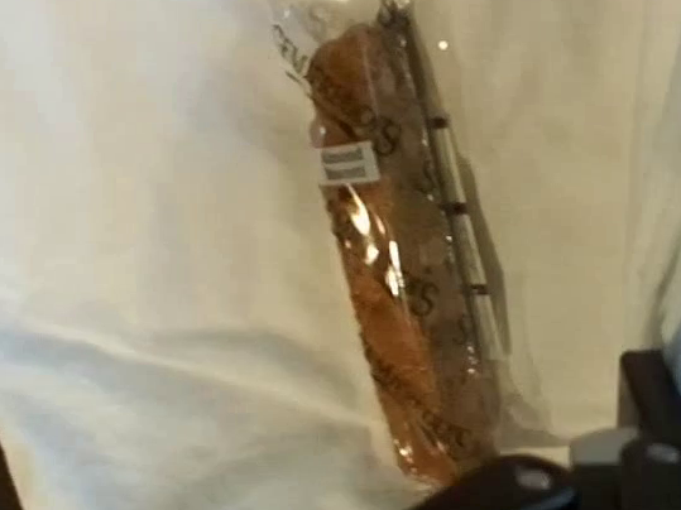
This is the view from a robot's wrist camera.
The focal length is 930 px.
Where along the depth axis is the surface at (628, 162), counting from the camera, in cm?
23.8 cm
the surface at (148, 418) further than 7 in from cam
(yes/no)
Yes
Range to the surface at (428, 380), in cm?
25.9 cm
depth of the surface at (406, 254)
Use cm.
25.4 cm
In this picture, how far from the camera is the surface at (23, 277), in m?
0.331 m
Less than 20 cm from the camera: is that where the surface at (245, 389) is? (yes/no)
No
